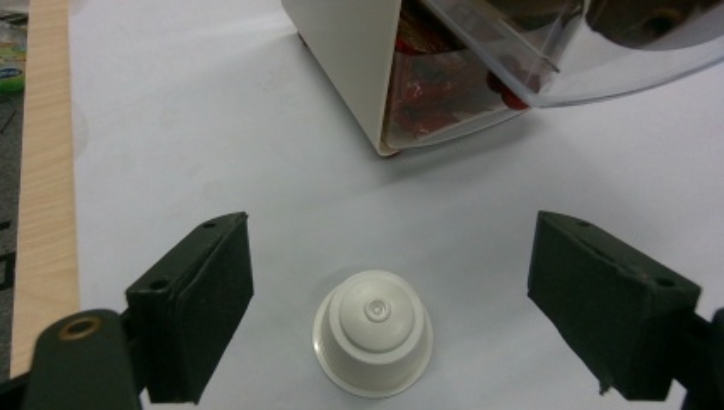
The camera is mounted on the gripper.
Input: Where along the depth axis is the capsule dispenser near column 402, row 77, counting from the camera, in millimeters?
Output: about 159 mm
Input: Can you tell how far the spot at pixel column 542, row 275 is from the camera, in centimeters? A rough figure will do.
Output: about 9 cm
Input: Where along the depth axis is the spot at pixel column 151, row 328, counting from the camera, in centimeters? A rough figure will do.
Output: about 6 cm
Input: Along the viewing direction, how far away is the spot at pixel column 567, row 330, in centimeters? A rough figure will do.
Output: about 8 cm
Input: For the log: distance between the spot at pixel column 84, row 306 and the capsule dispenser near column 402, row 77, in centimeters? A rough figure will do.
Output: about 18 cm
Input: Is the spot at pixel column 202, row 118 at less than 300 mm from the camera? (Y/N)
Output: Y
